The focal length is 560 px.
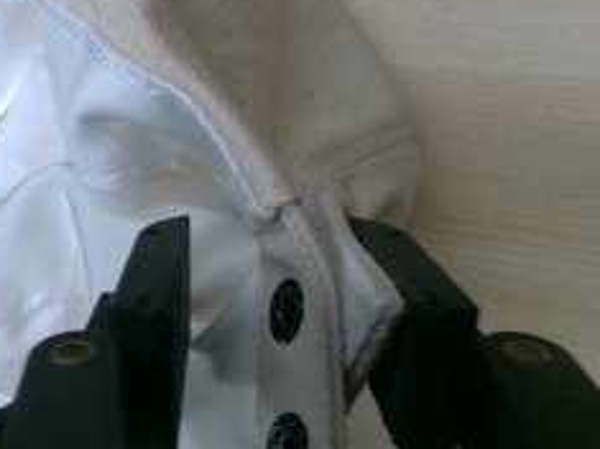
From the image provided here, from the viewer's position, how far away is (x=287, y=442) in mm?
76

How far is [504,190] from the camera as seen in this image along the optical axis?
0.156 meters

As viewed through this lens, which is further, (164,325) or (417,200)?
(417,200)

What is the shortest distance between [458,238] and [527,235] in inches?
0.66

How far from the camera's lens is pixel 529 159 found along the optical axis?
0.506ft

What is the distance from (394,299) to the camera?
0.248ft

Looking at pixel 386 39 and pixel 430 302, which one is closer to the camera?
pixel 430 302

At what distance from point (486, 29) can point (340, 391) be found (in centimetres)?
12.0

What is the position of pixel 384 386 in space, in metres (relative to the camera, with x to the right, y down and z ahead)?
(0.012, 0.023, 0.081)

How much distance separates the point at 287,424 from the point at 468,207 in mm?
100

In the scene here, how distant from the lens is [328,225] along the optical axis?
0.079 meters

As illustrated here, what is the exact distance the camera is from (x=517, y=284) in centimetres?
15.5

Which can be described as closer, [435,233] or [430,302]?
[430,302]

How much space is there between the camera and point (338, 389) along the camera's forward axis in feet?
0.237

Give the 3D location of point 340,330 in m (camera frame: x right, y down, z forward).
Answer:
(0.005, 0.014, 0.075)

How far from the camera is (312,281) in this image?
74 mm

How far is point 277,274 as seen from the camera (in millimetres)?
79

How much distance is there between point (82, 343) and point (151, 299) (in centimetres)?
1.1

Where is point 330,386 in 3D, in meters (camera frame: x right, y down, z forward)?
(0.004, 0.021, 0.072)

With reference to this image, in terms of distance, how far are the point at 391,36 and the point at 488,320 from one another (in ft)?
0.274

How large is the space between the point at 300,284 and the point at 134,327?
23 millimetres
